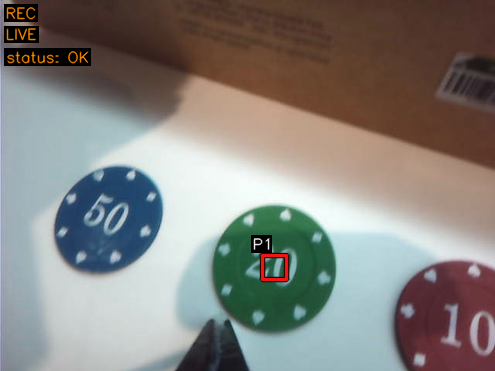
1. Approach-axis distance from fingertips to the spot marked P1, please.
approximately 18mm
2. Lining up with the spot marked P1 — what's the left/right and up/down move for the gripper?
16mm to the right and 2mm up
